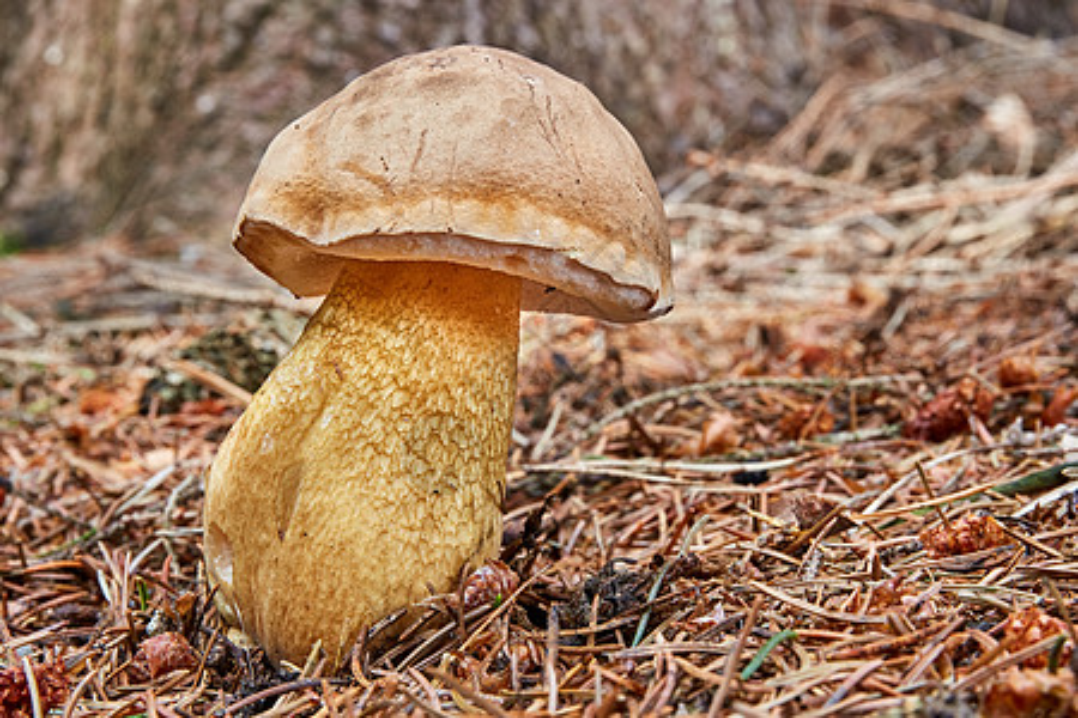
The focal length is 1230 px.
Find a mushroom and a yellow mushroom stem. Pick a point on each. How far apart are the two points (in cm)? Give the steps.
Mushroom: pixel (415, 329), depth ≈ 24.5 cm
Yellow mushroom stem: pixel (370, 458), depth ≈ 24.1 cm
Difference across the image ≈ 2.7 cm
Depth difference = 24.5 − 24.1 = 0.4 cm
Straight-line distance = √(difference across the image² + depth difference²) = √(2.7² + 0.4²) = 2.7 cm
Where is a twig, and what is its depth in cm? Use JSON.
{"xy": [746, 384], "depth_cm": 33.4}
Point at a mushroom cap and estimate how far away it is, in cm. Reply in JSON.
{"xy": [465, 185], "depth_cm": 21.6}
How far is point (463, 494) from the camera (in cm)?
24.7
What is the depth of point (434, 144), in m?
0.22
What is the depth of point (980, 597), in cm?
21.6
